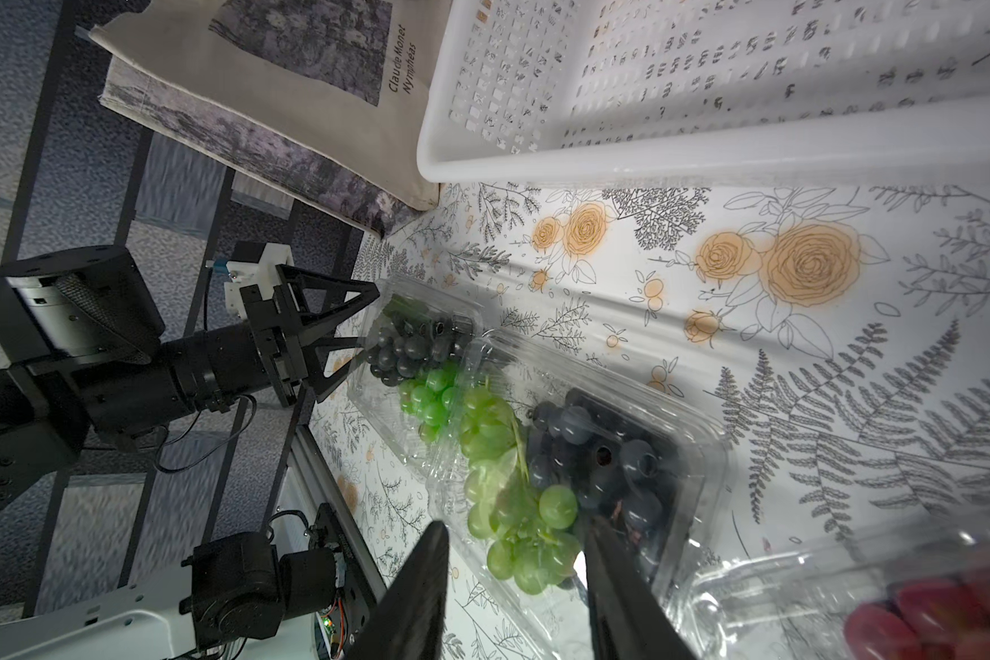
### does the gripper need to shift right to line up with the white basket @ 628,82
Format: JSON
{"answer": true}

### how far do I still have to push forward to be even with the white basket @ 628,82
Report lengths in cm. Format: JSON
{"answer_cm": 26.7}

